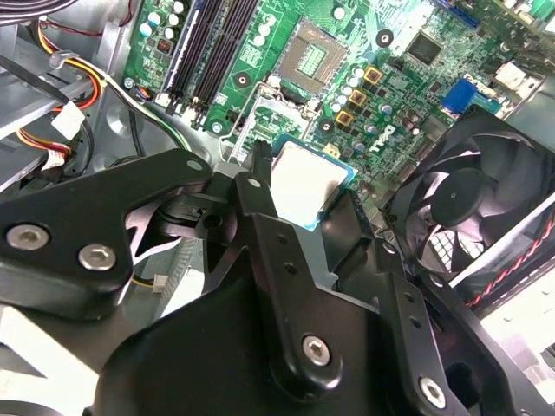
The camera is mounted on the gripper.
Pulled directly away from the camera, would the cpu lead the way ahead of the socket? no
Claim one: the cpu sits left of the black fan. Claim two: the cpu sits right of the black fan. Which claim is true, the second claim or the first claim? the first claim
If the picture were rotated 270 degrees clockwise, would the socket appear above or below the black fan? below
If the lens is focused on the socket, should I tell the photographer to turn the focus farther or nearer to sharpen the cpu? nearer
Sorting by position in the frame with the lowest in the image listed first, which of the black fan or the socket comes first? the black fan
